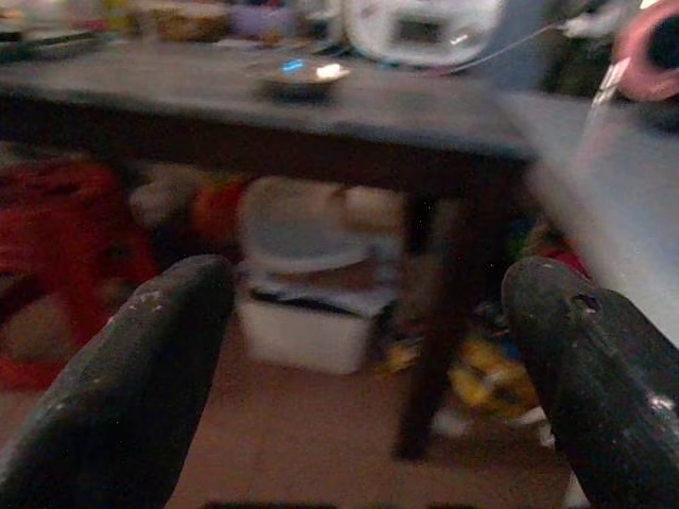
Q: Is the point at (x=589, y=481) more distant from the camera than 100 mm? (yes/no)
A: No.
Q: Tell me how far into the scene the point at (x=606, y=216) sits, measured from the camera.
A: 316 mm.
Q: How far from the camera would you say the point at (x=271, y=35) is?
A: 828 mm.
